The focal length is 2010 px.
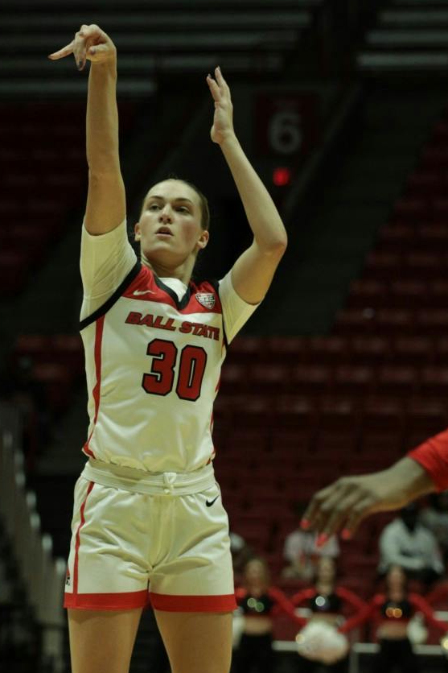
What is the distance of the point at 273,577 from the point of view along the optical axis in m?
18.6

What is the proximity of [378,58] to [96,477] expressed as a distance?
20.6m

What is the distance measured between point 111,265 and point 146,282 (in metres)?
0.11

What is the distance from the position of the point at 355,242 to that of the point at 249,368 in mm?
3402

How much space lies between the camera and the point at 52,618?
1867 centimetres

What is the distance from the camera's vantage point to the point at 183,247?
5.65 m

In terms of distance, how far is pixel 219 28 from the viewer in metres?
26.3

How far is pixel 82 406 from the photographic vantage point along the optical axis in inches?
860

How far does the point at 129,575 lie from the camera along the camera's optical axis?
5.43 metres

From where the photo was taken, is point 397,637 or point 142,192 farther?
point 142,192

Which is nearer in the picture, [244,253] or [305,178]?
[244,253]

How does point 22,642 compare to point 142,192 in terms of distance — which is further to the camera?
point 142,192

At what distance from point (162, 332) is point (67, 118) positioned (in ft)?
66.0

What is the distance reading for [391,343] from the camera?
69.5ft

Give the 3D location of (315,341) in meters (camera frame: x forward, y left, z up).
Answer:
(21.30, -0.97, -0.06)

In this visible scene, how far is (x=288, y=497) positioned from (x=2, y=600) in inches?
127

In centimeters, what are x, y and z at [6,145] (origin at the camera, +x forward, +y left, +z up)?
(2480, 270, 237)

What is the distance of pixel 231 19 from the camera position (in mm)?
26332

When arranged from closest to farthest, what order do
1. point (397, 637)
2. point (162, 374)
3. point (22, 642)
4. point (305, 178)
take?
point (162, 374), point (397, 637), point (22, 642), point (305, 178)

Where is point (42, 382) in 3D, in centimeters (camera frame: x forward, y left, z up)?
(2106, 191, -49)

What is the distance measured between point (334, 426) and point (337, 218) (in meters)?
4.57

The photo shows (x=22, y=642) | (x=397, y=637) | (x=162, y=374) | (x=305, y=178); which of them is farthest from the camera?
(x=305, y=178)

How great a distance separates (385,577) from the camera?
17146mm
